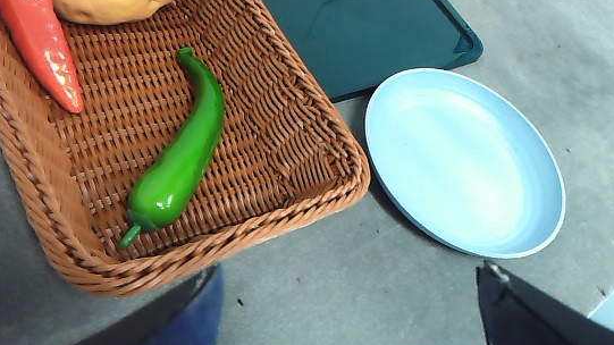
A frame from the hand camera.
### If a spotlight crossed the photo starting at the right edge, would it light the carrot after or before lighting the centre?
after

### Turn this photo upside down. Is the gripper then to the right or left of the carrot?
left

